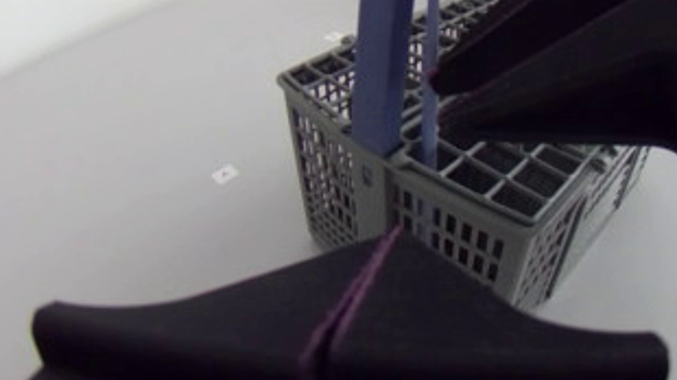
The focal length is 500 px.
* **point (575, 95) camera distance:** 0.118 metres
* **camera range to point (151, 51):** 0.536 metres
* **depth at point (177, 25):** 0.584 metres
* **point (634, 300) camera range:** 0.257 metres
